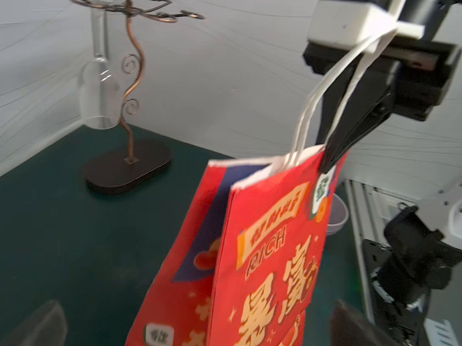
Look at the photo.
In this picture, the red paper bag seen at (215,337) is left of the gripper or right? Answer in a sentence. Measured against the claw, the red paper bag lies right.
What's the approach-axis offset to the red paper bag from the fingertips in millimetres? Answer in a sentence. Looking down the gripper's axis, the fingertips are behind the red paper bag by 38 mm.
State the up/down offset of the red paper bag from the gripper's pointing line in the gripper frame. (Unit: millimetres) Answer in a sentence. In the eye-in-hand camera, the up/down gap between the gripper's aim and the red paper bag is 70 mm down.
